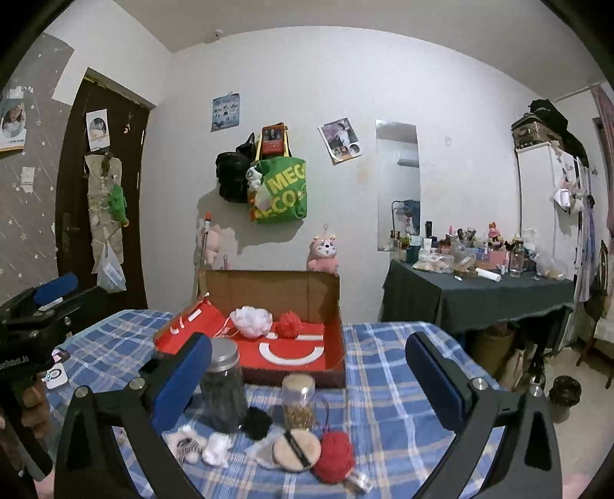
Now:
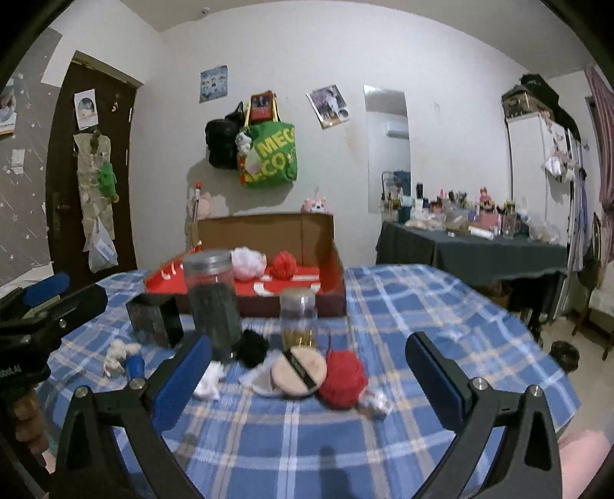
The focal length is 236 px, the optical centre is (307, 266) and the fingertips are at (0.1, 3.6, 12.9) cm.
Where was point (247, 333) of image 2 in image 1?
[252, 411]
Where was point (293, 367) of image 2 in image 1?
[291, 448]
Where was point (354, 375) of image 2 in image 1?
[343, 459]
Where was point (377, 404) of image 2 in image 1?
[359, 484]
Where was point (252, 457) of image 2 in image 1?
out of view
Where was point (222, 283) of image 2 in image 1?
[231, 374]
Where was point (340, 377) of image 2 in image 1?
[332, 460]
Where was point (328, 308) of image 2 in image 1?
[328, 380]
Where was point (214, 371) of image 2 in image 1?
[223, 443]
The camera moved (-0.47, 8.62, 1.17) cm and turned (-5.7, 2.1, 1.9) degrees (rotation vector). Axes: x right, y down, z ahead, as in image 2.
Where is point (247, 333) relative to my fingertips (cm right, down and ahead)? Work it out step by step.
In image 1: (252, 411)
Lens distortion: too large to triangulate
Depth ≈ 26.3 cm
Right of the camera ≈ -7.1 cm
Down from the camera ≈ 7.9 cm
From the fingertips = (right, down, depth) − fingertips = (-7.1, 7.9, 26.3) − (0.1, 3.6, 12.9) = (-7.2, 4.3, 13.4) cm
Between the fingers? no
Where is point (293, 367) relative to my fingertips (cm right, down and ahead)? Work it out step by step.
In image 1: (291, 448)
Lens distortion: too large to triangulate
Depth ≈ 21.5 cm
Right of the camera ≈ -1.4 cm
Down from the camera ≈ 9.9 cm
From the fingertips = (right, down, depth) − fingertips = (-1.4, 9.9, 21.5) − (0.1, 3.6, 12.9) = (-1.5, 6.3, 8.6) cm
Between the fingers? no
